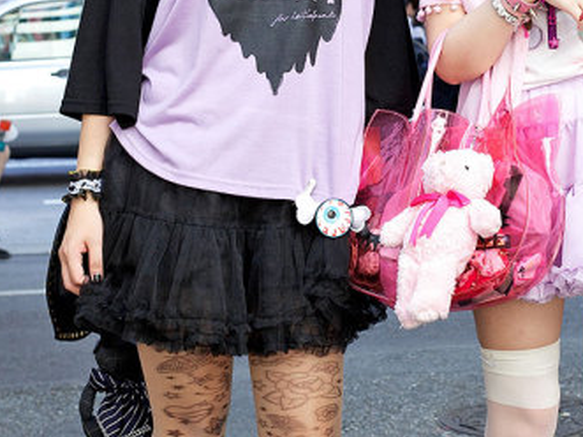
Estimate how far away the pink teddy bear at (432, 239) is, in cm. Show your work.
Opposite edges: (490, 156), (395, 315)
True span ≈ 31.2 cm
Apparent span = √((490 − 395)² + (315 − 156)²) = 185 px
Focal length ≈ 1580 px
Distance = focal length × true span / apparent span = 1580 × 31.2 / 185 = 266.5 cm
